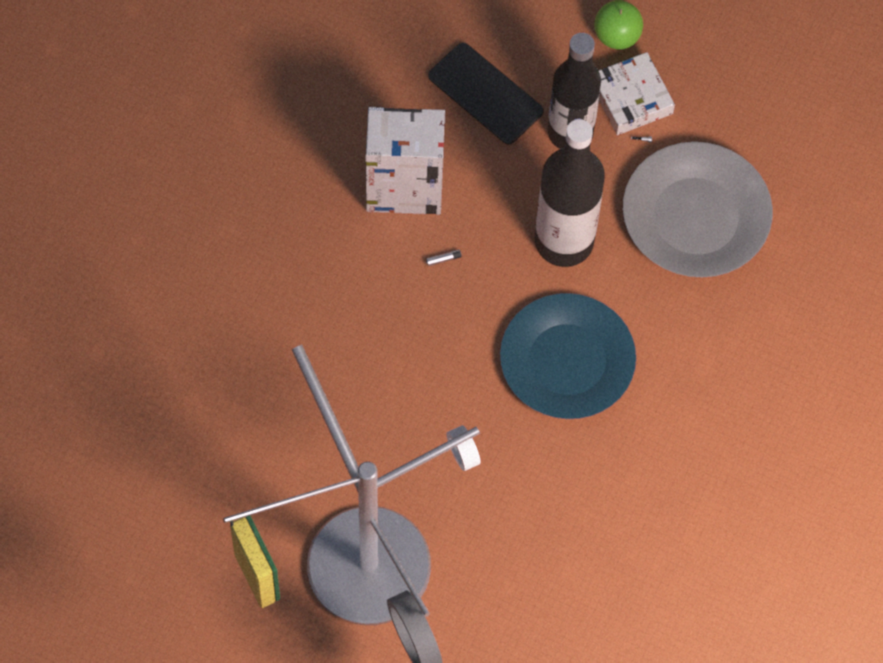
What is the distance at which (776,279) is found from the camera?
350.4 cm

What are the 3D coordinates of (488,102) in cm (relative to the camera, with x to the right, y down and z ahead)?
(6.1, -29.6, 358.6)

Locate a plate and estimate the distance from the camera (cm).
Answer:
(568, 356), 345.3 cm

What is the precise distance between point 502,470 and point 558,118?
17.95 inches

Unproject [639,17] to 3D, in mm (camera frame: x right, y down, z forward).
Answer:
(256, -406, 3593)

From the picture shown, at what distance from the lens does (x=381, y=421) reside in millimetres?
3418

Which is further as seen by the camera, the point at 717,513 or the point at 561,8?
the point at 561,8

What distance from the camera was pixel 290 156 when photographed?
3559 mm

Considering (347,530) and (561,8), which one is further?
(561,8)

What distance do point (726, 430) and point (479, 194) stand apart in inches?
17.33

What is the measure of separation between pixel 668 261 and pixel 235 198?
0.555m

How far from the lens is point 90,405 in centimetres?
342.0

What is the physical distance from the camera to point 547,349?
3456 mm

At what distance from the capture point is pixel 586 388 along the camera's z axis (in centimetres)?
343.7

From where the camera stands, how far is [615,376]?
343.6 centimetres

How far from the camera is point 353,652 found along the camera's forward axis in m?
3.302

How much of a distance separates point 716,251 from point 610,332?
0.180 m
